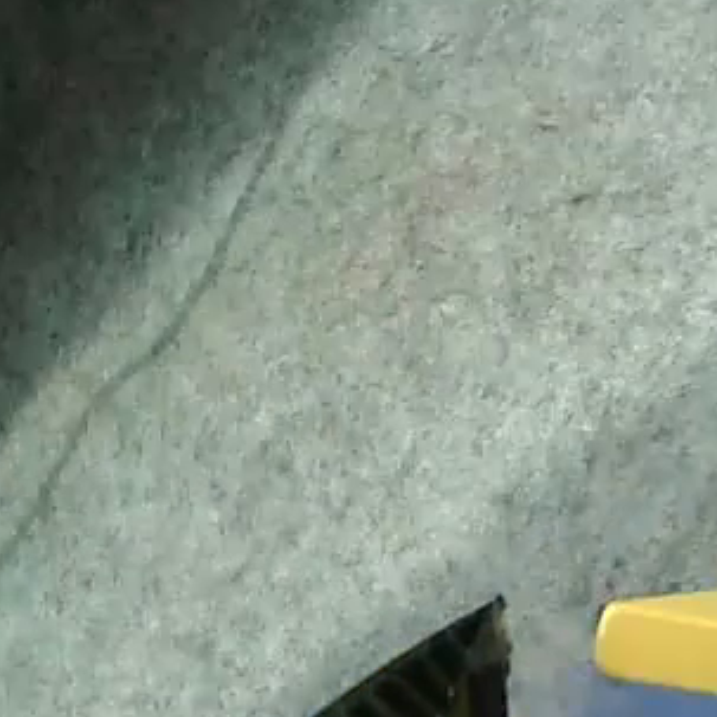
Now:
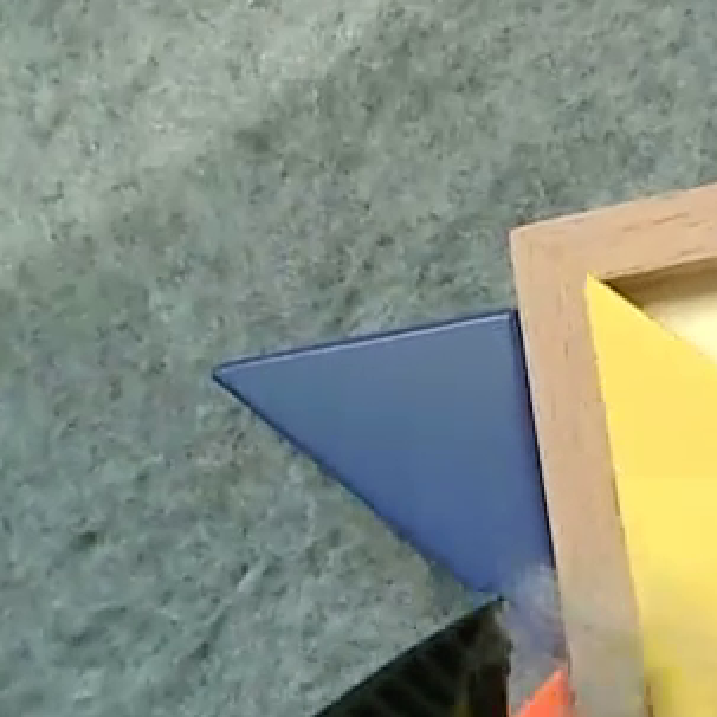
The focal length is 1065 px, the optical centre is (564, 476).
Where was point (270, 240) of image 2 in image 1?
[532, 574]
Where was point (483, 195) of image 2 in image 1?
[691, 518]
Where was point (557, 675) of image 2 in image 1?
out of view
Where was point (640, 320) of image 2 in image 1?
out of view
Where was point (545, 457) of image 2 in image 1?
out of view
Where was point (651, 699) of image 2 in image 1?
out of view
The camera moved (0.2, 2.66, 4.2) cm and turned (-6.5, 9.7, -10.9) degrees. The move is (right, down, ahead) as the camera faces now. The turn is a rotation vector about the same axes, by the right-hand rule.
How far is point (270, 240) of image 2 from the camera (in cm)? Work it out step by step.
Match in image 1: (532, 574)
Lens distortion: small
With the camera's turn undone = (532, 574) rotated by (6.5, -9.7, 10.9) degrees = (343, 429)
Parallax in y = 429 − 240 = 189 px
Pixels from centre = 429 − 476 = -47 px
Depth = (focal length × move down − pixels from centre × move ahead) / parallax = (1065 × 2.66 − (-47) × 4.2) / 189 = (2832.9 − (-197.4)) / 189 = 3030.3 / 189 = 16.0 cm
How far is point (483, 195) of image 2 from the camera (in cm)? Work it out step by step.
Match in image 1: (691, 518)
Lens distortion: small
With the camera's turn undone = (691, 518) rotated by (6.5, -9.7, 10.9) degrees = (512, 404)
Parallax in y = 404 − 195 = 209 px
Pixels from centre = 404 − 476 = -72 px
Depth = (focal length × move down − pixels from centre × move ahead) / parallax = (1065 × 2.66 − (-72) × 4.2) / 209 = (2832.9 − (-302.4)) / 209 = 3135.3 / 209 = 15.0 cm
